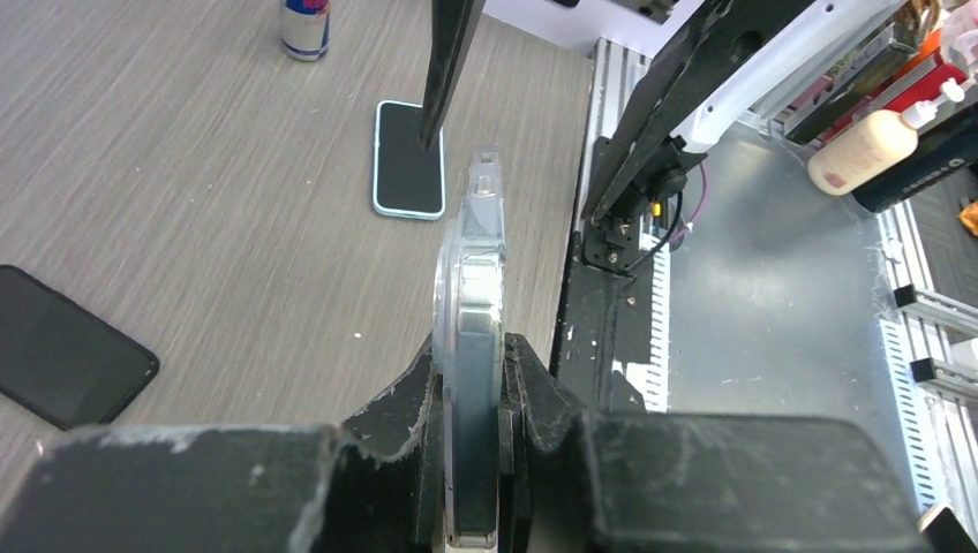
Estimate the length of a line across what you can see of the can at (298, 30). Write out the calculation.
Actual span ≈ 5.0 cm
Opposite edges: (281, 30), (328, 30)
Span in pixels = 328 − 281 = 47 px
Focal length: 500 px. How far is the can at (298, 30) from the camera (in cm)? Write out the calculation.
Distance from the camera = focal length × actual span ÷ span in pixels = 500 × 5.0 ÷ 47 = 53.2 cm
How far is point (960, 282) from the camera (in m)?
2.122
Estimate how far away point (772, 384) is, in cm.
58.6
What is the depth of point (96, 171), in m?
0.457
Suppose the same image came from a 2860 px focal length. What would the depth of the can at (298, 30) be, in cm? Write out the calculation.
Distance from the camera = focal length × actual span ÷ span in pixels = 2860 × 5.0 ÷ 47 = 304.3 cm
